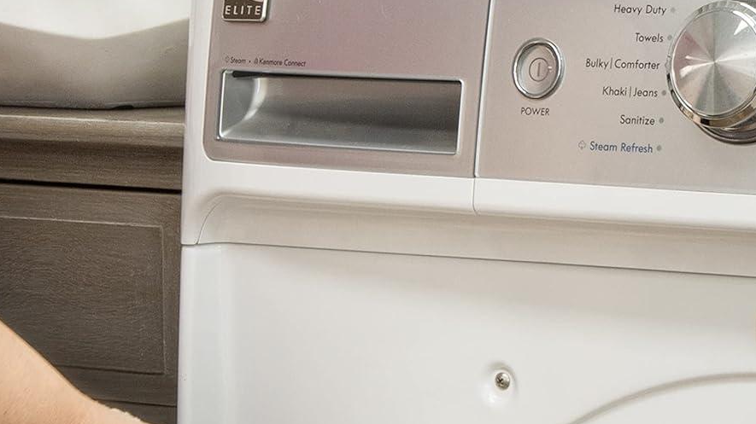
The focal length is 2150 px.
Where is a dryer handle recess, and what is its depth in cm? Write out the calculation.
Pixel: (341, 111)
Opposite edges: (220, 106), (459, 116)
Size in the image = sqrt((459 - 220)^2 + (116 - 106)^2) = 239 px
Real size: about 12.7 cm
Depth = focal length * real size / size in the image = 2150 * 12.7 / 239 = 114.2 cm
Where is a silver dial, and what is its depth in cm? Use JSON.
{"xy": [741, 67], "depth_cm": 102.4}
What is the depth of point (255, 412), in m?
1.224
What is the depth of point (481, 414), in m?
1.157
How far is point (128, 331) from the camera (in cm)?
133.7
